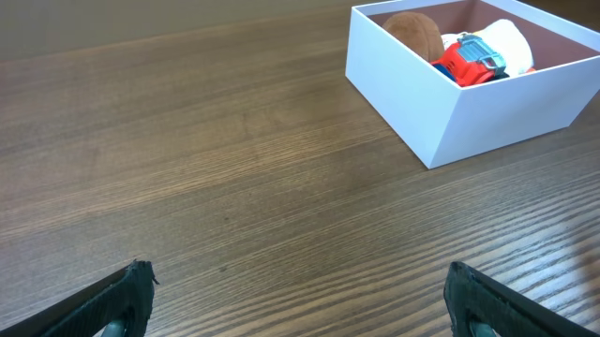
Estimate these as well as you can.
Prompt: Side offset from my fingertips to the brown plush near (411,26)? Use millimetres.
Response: right 118

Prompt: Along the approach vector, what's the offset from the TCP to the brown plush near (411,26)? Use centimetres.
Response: 28.7

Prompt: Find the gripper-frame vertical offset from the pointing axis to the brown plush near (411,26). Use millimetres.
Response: up 67

